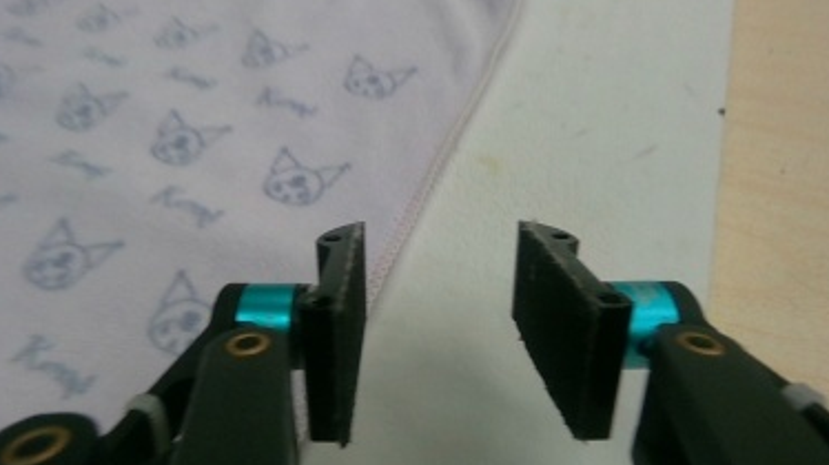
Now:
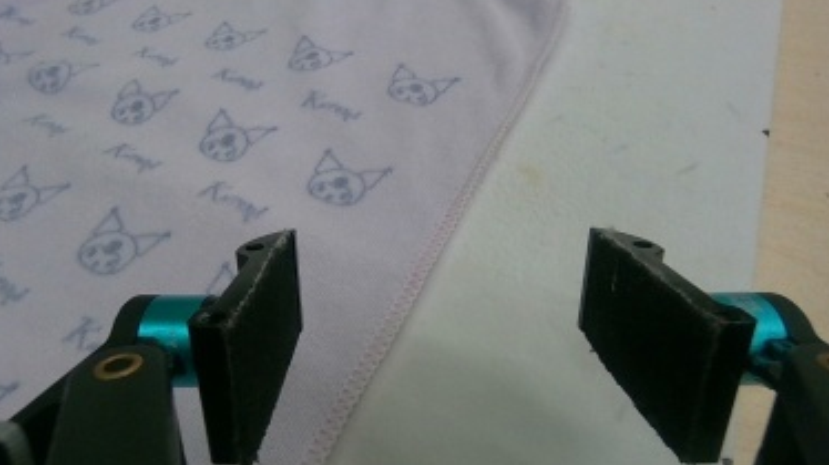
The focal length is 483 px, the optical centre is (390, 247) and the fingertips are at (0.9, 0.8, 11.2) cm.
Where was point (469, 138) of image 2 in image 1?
[428, 130]
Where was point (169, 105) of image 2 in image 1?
[118, 108]
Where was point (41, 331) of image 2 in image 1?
out of view
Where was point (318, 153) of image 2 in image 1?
[274, 152]
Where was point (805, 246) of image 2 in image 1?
[763, 223]
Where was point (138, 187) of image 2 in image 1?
[87, 195]
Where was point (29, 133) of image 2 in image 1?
out of view
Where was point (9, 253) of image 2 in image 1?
out of view
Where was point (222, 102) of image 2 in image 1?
[174, 103]
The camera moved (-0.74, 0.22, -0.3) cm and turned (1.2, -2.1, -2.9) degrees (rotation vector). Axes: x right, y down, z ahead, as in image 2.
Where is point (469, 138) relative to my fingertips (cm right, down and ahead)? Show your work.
Match in image 1: (428, 130)
Lens distortion: small
Corrected for the turn = (428, 130) rotated by (-1.2, 2.1, 2.9) degrees = (451, 143)
Parallax in x = 451 − 469 = -18 px
Pixels from centre = 451 − 390 = 61 px
Depth = (focal length × move right − pixels from centre × move ahead) ÷ parallax = (483 × (-0.74) − 61 × (-0.3)) ÷ (-18) = (-357.42 − (-18.3)) ÷ (-18) = -339.12 ÷ (-18) = 18.8 cm
Right of the camera = (x − centre x) × depth ÷ focal length = (469 − 390) × 18.8 ÷ 483 = 3.1 cm
Down from the camera = (y − centre y) × depth ÷ focal length = (138 − 247) × 18.8 ÷ 483 = -4.2 cm
Offset = (right, down, depth) − fingertips = (3.1, -4.2, 18.8) − (0.9, 0.8, 11.2) = (2.2, -5.0, 7.6) cm
Would closing now pinch that exact spot? no
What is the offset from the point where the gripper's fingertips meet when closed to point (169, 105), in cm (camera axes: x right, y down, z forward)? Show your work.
Match in image 1: (118, 108)
Lens distortion: small
Corrected for the turn = (118, 108) rotated by (-1.2, 2.1, 2.9) degrees = (149, 109)
Parallax in x = 149 − 169 = -20 px
Pixels from centre = 149 − 390 = -241 px
Depth = (focal length × move right − pixels from centre × move ahead) ÷ parallax = (483 × (-0.74) − (-241) × (-0.3)) ÷ (-20) = (-357.42 − 72.3) ÷ (-20) = -429.72 ÷ (-20) = 21.5 cm
Right of the camera ≈ -9.9 cm
Down from the camera ≈ -6.4 cm
Offset = (right, down, depth) − fingertips = (-9.9, -6.4, 21.5) − (0.9, 0.8, 11.2) = (-10.8, -7.2, 10.3) cm
Would closing now pinch that exact spot? no
